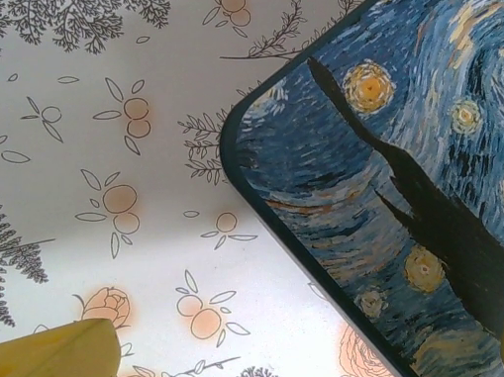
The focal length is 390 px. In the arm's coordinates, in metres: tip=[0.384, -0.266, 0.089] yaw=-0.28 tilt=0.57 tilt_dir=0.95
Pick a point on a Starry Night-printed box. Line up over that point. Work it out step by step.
Starry Night-printed box: at (428, 156)
Spot straight below the gripper: (273, 287)
Offset right in the image ~ 0.029 m
Offset up in the image ~ 0.043 m
Image right, in the arm's axes = (cos(yaw), sin(yaw)) = (cos(-0.28), sin(-0.28)) = (0.961, -0.276)
Image up, in the arm's axes = (-sin(yaw), cos(yaw)) = (0.276, 0.961)
Move = offset right * image right + offset up * image up = 0.029 * (0.961, -0.276) + 0.043 * (0.276, 0.961) = (0.040, 0.033) m
Goal = tip + move = (0.384, -0.266) + (0.040, 0.033) = (0.424, -0.233) m
Distance to move = sqrt(0.040**2 + 0.033**2) = 0.052 m
Lined up to begin with (within 0.02 m)? 0.052 >= 0.02, so no
